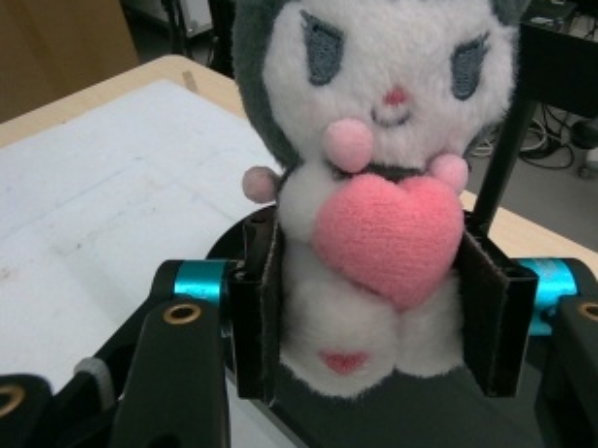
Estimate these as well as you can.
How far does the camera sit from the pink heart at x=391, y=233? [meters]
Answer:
Around 0.076 meters.
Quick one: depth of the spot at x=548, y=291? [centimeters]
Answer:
Around 7.5 centimeters.
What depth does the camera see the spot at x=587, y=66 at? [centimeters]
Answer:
Around 13.9 centimeters.
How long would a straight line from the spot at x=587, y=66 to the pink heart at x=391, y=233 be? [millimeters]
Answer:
Around 117 millimeters.
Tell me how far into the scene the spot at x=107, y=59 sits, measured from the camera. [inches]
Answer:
Around 68.1 inches.
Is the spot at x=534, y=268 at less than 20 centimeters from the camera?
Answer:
Yep.
